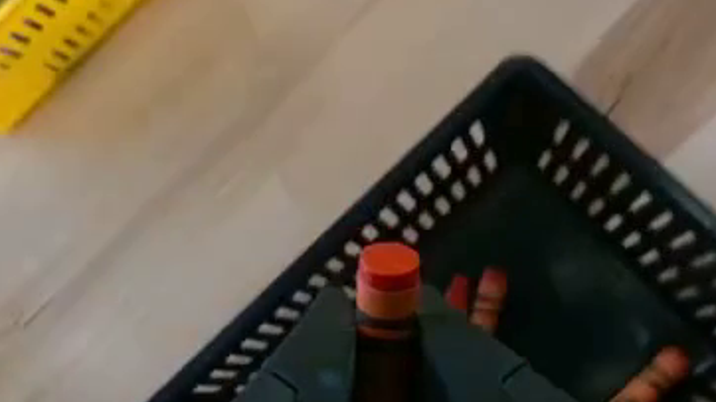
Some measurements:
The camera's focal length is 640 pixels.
Measured in 3D, the distance from point 179,0 to point 329,56 is 2.8 in.
In this image, the depth of point 301,109 is roughly 9.5 in.
Comparing how far point 329,56 and point 307,280 are from the camera, the nearer is point 307,280.
The estimated depth of point 687,0 from the camera is 8.6 in.
The distance between the lens and point 163,210 is 9.8 in.
The camera depth at point 179,0 is 10.3 in.
The camera is separated from point 95,349 by 9.7 in.
